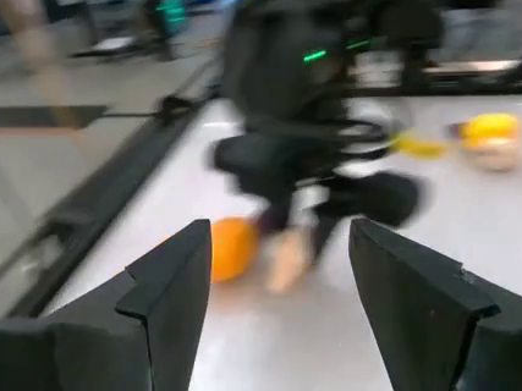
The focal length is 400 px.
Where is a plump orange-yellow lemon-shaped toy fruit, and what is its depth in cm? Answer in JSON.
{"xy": [234, 231], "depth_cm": 36.5}
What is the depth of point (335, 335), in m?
0.311
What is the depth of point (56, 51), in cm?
480.2
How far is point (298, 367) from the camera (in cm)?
29.3
